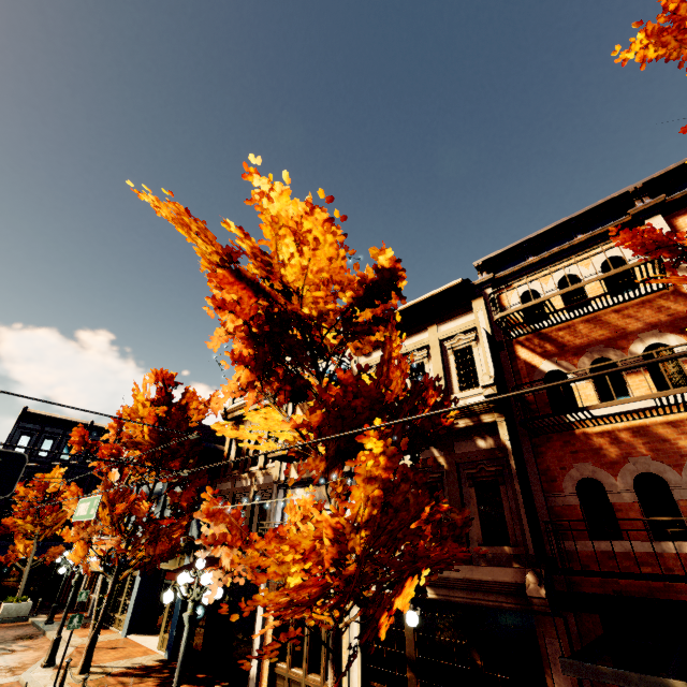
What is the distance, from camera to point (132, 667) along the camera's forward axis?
501 inches

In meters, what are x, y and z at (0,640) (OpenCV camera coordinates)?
(-16.15, 13.97, 16.17)

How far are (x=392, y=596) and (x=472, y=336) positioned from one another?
24.0 ft

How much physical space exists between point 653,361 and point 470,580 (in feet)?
25.3

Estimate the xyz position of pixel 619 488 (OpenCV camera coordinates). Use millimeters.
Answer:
(5438, 2862, 6758)

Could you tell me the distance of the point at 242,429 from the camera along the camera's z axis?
8.54m

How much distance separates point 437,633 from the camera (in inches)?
310

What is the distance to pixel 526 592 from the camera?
651 centimetres

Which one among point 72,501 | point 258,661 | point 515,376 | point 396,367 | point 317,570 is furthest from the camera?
point 72,501

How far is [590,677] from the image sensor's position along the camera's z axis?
13.5 feet

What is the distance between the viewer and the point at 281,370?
7016 mm

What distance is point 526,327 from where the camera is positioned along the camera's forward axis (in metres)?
9.26

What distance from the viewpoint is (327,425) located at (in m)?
5.77

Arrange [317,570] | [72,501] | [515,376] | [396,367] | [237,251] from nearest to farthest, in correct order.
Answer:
1. [317,570]
2. [237,251]
3. [396,367]
4. [515,376]
5. [72,501]

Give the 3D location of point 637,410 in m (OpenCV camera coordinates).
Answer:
(5.58, 1.28, 6.53)

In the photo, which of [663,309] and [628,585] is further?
[663,309]

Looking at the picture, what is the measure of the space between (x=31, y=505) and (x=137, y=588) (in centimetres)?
1045

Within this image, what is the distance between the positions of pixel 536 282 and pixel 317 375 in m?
6.75

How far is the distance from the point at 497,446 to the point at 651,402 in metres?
3.15

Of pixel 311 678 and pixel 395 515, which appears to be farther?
pixel 311 678

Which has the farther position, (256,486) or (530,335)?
(256,486)

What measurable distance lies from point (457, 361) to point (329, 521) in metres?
6.82

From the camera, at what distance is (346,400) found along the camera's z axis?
5.85 m
